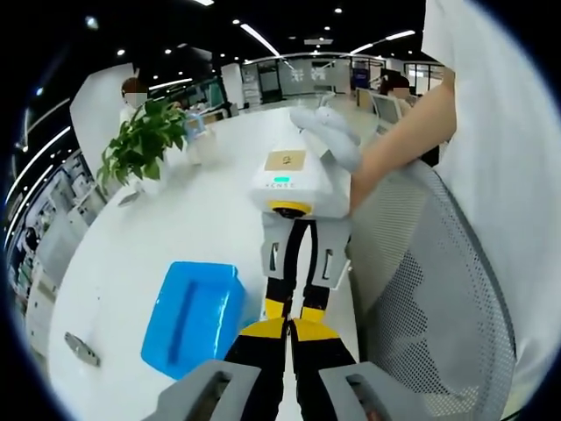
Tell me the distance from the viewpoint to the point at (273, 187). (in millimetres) ~103 mm
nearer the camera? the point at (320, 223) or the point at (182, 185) The point at (320, 223)
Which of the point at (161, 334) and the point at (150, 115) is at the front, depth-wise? The point at (161, 334)
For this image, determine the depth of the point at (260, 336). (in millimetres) ~77 mm
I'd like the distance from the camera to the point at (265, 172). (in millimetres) ~107 mm
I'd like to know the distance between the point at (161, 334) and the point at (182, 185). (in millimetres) ~502 mm
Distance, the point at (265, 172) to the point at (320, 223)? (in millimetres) ~70 mm
